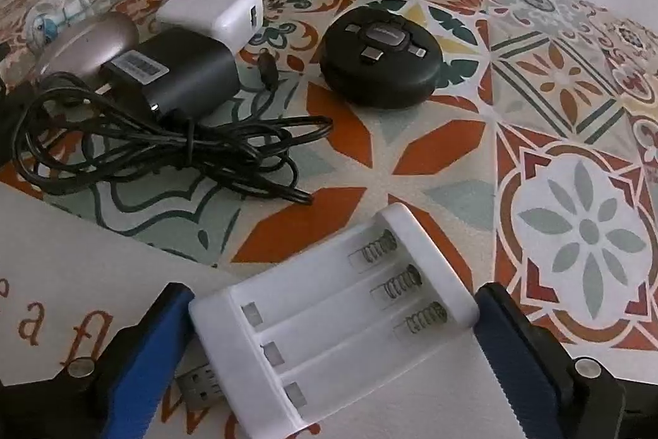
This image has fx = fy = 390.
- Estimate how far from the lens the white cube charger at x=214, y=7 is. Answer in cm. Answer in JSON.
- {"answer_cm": 16.7}
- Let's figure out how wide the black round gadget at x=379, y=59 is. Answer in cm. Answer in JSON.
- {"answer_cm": 5.1}
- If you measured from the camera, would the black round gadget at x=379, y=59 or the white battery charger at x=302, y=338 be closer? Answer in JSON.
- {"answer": "white battery charger"}
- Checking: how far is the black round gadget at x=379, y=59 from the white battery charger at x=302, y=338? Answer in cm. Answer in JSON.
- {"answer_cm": 10.8}
